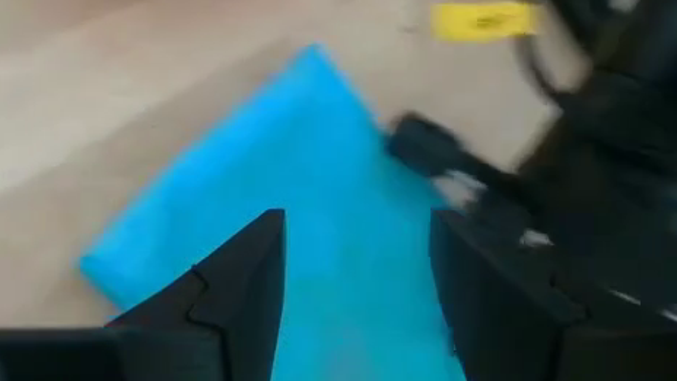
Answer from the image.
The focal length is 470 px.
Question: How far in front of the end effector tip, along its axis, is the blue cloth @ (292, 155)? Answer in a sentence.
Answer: The remaining forward travel before the fingers are even with the blue cloth @ (292, 155) is 0.116 meters.

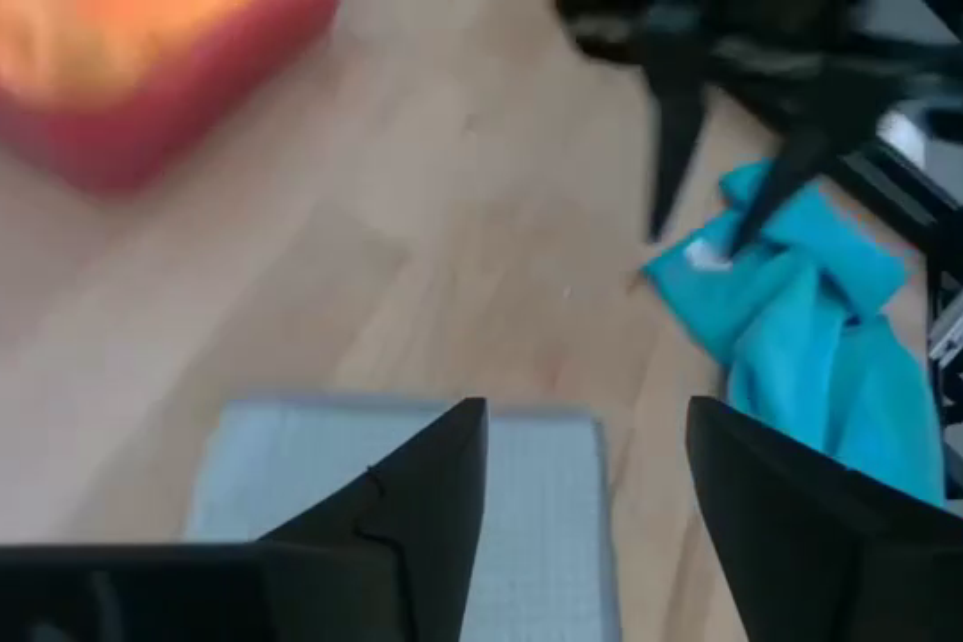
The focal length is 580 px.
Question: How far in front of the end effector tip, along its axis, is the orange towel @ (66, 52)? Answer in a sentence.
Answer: The remaining forward travel before the fingers are even with the orange towel @ (66, 52) is 0.093 meters.

